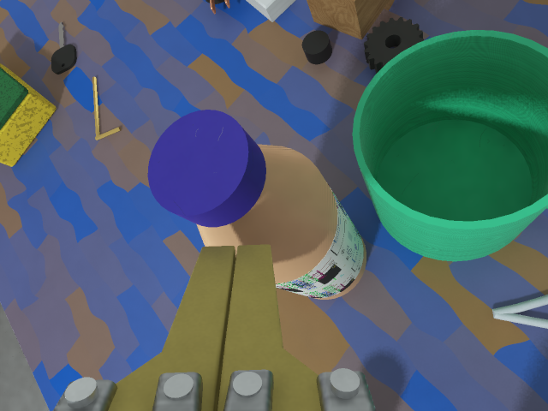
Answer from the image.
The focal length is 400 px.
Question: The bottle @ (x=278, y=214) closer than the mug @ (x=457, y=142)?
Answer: yes

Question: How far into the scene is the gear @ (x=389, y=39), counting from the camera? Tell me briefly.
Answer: 0.265 m from the camera.

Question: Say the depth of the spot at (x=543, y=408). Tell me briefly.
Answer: Estimated at 0.192 m.

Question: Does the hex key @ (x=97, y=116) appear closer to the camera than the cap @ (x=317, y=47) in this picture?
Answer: no

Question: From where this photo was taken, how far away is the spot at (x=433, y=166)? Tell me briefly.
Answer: 0.237 m or so.

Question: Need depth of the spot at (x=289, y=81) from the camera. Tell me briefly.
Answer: I'd say 0.292 m.

